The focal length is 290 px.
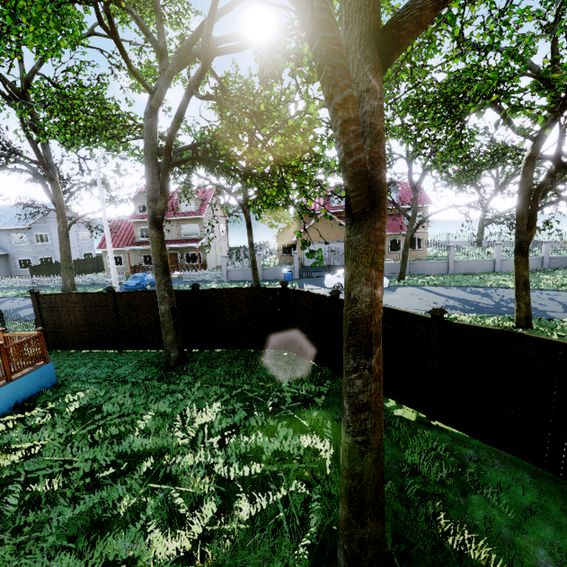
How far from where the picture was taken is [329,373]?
884 cm

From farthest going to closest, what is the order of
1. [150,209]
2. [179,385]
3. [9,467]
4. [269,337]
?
[269,337], [150,209], [179,385], [9,467]

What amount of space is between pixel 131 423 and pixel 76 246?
145ft

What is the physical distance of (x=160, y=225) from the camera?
30.3 ft

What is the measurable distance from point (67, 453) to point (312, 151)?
819cm

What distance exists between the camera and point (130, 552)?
4.27m

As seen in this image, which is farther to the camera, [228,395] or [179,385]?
[179,385]

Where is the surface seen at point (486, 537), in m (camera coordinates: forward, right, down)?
(3.81, 2.68, 3.36)

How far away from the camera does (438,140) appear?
971 cm

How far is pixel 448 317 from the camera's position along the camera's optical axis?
44.6 feet

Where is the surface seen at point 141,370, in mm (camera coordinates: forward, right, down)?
(9584, -4739, 2914)

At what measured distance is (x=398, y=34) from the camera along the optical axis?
2652 millimetres

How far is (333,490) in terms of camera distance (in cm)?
516

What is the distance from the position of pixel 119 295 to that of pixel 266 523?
9.46 metres

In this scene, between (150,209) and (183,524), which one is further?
(150,209)

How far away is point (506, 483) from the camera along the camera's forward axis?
4853 mm

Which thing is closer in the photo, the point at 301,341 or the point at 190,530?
the point at 190,530

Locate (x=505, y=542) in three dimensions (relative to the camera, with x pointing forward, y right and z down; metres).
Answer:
(4.03, 3.10, 3.61)

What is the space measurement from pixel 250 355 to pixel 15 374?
6689 millimetres

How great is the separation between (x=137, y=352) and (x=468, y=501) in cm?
1095

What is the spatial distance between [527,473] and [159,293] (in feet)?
32.4

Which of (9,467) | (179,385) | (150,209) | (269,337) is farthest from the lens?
(269,337)

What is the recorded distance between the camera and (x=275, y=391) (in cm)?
801
